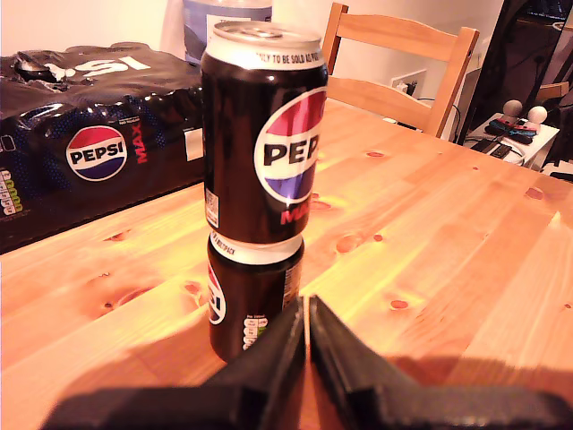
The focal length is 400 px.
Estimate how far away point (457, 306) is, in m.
0.376
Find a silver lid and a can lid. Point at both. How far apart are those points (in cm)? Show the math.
Silver lid: at (261, 33), depth ≈ 18.3 cm
Can lid: at (257, 254), depth ≈ 24.1 cm
Gap in the image plane ≈ 10.5 cm
Depth gap = 24.1 − 18.3 = 5.8 cm
Straight-line distance = √(gap in the image plane² + depth gap²) = √(10.5² + 5.8²) = 12.0 cm
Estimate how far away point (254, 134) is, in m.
0.195
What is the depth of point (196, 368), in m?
0.298
